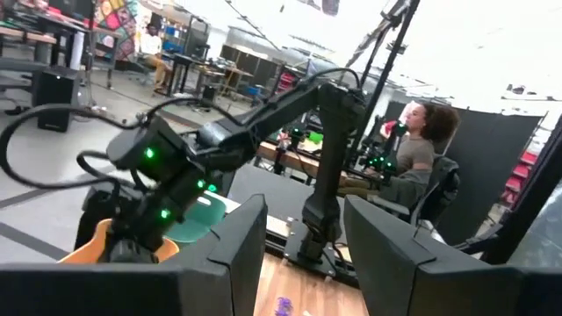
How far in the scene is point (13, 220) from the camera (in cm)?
157.6

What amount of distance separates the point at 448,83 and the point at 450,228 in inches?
95.06

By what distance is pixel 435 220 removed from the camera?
6.888ft

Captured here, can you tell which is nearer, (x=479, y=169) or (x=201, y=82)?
(x=479, y=169)

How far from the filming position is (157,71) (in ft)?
17.960

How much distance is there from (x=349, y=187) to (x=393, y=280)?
5.775 feet

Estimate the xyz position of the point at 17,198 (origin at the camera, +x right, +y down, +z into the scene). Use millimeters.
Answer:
(-1645, 238, 1741)

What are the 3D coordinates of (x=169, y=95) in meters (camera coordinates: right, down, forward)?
(-2.210, -1.275, 5.548)

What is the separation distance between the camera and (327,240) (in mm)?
651

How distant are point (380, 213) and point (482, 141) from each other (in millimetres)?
3888

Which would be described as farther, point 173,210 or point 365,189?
point 365,189

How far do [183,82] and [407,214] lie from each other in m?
4.920

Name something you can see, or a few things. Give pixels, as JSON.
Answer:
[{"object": "orange bin", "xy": [97, 246]}]

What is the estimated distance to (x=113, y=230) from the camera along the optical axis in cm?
35.7

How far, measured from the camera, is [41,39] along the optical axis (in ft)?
9.321

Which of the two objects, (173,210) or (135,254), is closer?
(135,254)

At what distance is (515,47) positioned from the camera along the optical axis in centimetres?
370.8

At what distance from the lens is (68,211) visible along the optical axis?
5.896ft
